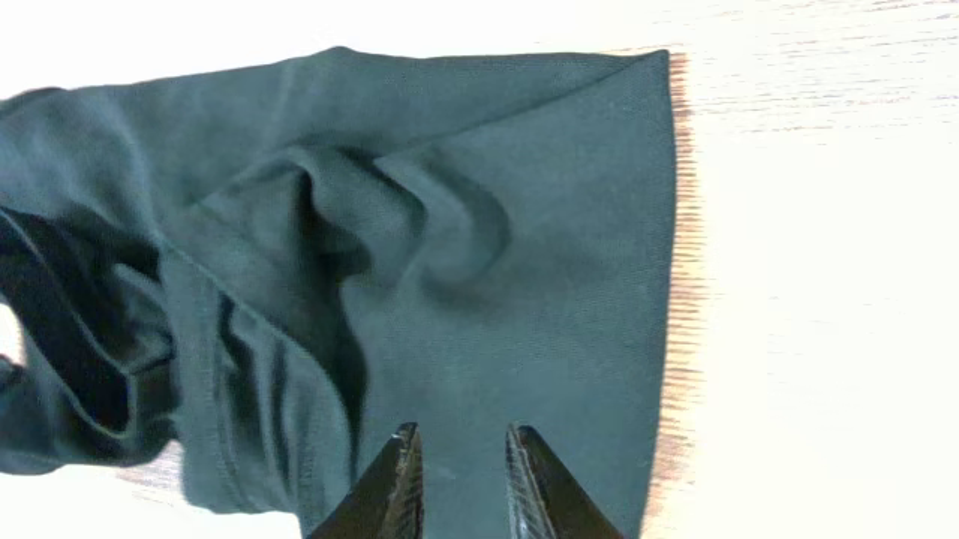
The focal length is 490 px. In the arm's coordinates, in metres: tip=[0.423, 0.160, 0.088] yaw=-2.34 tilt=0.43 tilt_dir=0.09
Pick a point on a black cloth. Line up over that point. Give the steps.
Black cloth: pixel (337, 240)
Going straight down, the gripper lands at: (556, 329)
Error right in the picture ≈ -0.088 m
Error up in the picture ≈ 0.030 m
Picture right, in the arm's axes = (cos(yaw), sin(yaw)) = (cos(-2.34), sin(-2.34)) = (-0.696, -0.718)
Picture up, in the arm's axes = (-sin(yaw), cos(yaw)) = (0.718, -0.696)
Move = error right × picture right + error up × picture up = -0.088 × (-0.696, -0.718) + 0.030 × (0.718, -0.696) = (0.083, 0.042) m
New position = tip + move = (0.423, 0.160) + (0.083, 0.042) = (0.506, 0.202) m
Length of the move = √(0.083² + 0.042²) = 0.093 m
Lined up already (within 0.02 m)? 0.093 ≥ 0.02, so no
